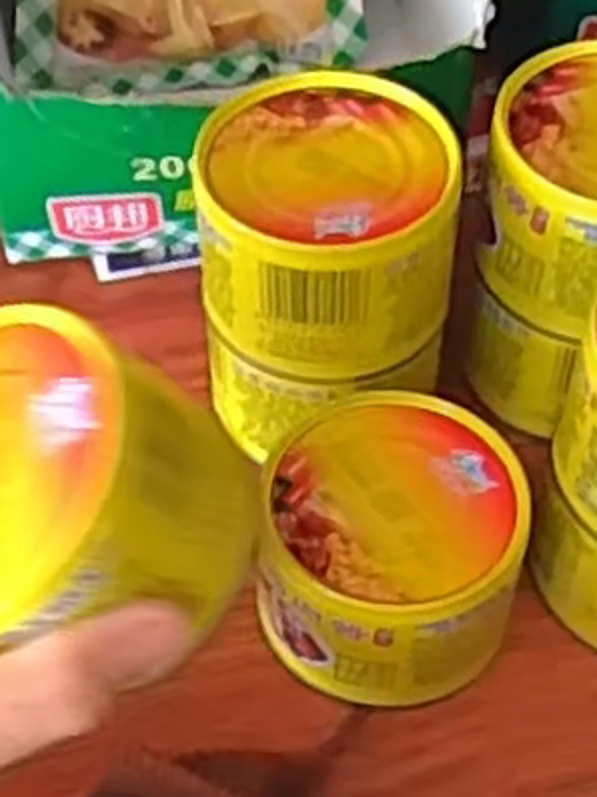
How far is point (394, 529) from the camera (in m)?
0.328
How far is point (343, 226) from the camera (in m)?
0.334
